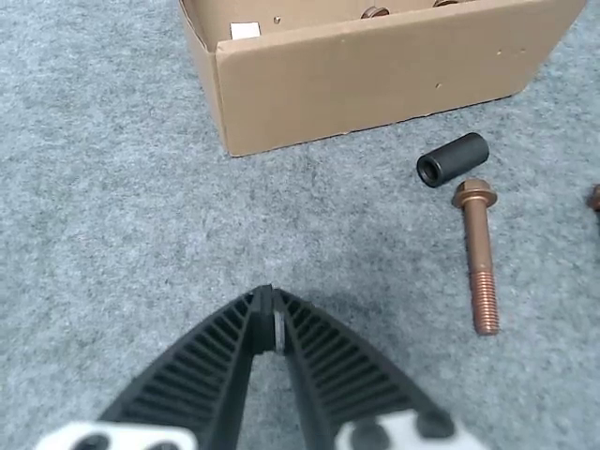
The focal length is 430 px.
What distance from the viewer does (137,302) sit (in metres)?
0.178

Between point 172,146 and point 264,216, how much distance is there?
0.196ft

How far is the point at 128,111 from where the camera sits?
0.721 feet

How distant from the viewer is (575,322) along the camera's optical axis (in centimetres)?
18.9

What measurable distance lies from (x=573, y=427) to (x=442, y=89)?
0.532 ft

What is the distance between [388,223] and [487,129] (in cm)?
8.2

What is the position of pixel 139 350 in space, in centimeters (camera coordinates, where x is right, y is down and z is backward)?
(-6.1, 5.1, -17.0)

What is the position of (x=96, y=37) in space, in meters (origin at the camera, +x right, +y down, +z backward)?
(-0.110, -0.104, -0.240)

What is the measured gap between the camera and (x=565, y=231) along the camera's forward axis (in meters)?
0.206

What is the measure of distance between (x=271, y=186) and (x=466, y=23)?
11.3 cm

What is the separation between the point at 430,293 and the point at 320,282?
0.162ft

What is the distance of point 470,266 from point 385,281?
0.122 feet

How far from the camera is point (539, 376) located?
0.178 m

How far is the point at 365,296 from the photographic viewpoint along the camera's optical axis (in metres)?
0.187

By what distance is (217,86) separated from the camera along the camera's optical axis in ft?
0.570

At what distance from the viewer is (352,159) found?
0.215 meters

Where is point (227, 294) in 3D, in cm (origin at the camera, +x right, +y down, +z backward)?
(-2.7, 3.1, -18.0)

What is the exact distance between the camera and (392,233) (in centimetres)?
20.0
